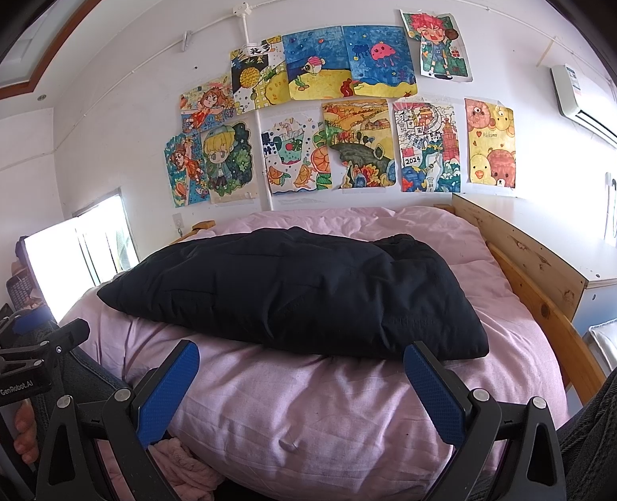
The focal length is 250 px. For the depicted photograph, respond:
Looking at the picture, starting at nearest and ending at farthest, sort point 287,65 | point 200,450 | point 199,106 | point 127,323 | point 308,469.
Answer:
1. point 308,469
2. point 200,450
3. point 127,323
4. point 287,65
5. point 199,106

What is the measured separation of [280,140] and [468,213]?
745 mm

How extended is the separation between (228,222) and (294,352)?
0.70m

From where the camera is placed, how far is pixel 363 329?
212 mm

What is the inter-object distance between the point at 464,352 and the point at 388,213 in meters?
0.66

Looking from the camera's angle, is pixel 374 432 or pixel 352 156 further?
pixel 352 156

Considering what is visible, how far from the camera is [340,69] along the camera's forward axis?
2.462 ft

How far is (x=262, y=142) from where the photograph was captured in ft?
3.04

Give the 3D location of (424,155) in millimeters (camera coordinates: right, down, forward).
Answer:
(445, -375, 818)

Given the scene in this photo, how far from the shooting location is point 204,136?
95.5 centimetres

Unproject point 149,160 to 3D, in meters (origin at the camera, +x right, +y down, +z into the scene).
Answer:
(-0.841, -0.507, 1.046)

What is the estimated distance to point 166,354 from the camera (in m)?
0.25

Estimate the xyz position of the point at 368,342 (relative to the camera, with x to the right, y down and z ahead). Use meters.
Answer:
(0.056, 0.085, 0.210)

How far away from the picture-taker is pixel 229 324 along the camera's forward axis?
0.831 feet

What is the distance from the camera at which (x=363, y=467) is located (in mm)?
143

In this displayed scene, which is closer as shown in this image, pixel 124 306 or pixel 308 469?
pixel 308 469

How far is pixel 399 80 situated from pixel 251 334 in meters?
0.98

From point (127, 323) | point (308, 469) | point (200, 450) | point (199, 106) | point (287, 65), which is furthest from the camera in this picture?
point (199, 106)

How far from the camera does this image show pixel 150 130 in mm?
979

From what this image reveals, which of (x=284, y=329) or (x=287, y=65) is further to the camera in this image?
(x=287, y=65)

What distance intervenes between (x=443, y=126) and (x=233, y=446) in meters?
1.08

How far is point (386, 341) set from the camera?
20.8 cm

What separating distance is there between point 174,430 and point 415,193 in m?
0.99
